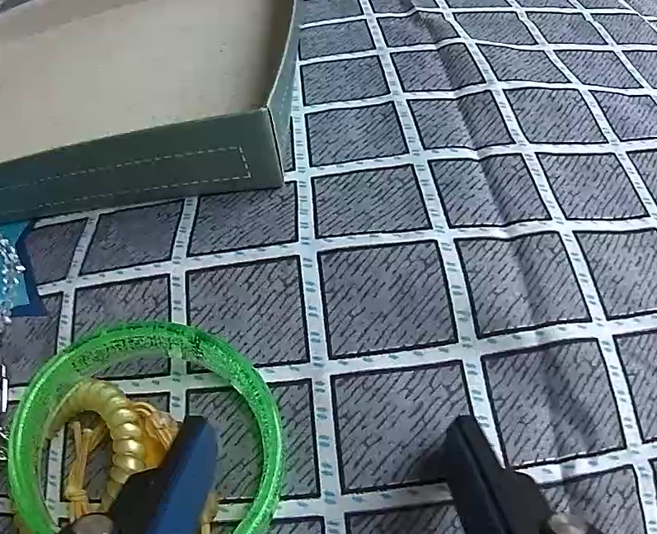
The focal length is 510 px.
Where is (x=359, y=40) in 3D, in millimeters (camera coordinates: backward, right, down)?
(-238, 15, -114)

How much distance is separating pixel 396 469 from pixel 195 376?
6.4 centimetres

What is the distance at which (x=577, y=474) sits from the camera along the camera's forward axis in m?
0.115

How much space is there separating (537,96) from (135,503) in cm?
20.8

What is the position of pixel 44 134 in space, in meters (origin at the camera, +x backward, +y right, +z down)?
(-0.226, -0.145, -0.070)

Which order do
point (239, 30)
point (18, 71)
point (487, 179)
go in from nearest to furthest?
point (487, 179) → point (239, 30) → point (18, 71)

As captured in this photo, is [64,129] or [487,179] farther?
[64,129]

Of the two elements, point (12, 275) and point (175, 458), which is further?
point (12, 275)

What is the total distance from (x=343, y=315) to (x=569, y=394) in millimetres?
70

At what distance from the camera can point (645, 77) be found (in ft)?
0.681

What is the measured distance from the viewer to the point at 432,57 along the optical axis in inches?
8.77

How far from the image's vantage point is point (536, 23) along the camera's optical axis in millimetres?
238

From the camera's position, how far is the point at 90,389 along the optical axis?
134 millimetres

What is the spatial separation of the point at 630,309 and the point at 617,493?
2.31 inches

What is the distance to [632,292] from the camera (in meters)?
0.143

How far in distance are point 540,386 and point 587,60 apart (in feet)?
0.585

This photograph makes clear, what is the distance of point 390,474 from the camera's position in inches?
4.80

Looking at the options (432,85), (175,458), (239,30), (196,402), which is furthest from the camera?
(239,30)

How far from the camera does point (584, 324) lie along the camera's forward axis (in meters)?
0.138

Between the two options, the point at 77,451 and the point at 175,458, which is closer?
the point at 175,458

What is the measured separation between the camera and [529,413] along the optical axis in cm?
12.8

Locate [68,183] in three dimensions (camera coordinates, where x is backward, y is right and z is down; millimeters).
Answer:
(-176, -100, -33)

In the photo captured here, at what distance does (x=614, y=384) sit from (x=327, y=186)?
11.6 cm
